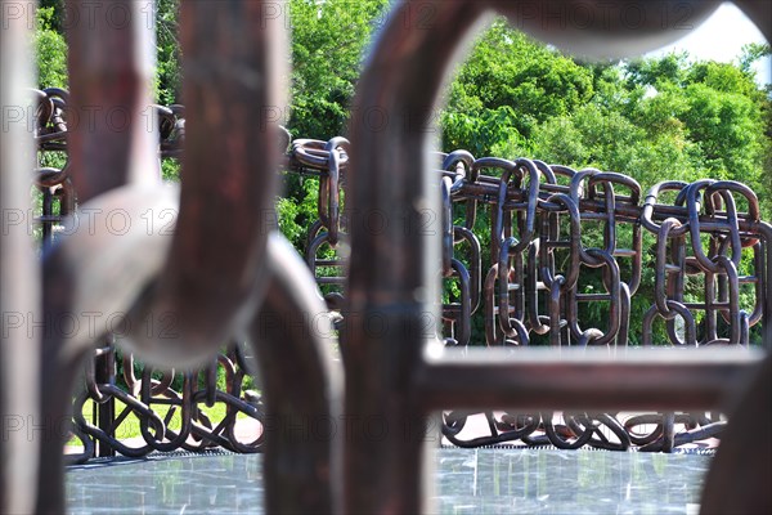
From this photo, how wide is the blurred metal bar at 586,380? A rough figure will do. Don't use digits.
Four centimetres
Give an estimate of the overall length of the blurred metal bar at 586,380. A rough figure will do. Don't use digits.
Twenty-three centimetres
